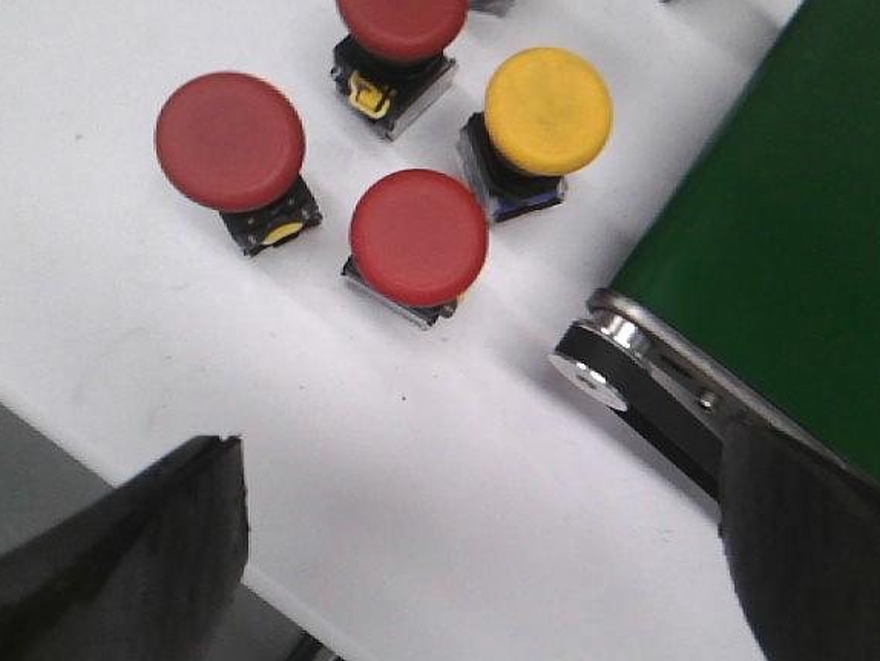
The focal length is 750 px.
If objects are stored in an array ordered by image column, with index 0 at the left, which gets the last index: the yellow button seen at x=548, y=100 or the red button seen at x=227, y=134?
the yellow button

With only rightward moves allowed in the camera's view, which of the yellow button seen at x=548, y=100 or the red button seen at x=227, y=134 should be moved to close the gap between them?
the red button

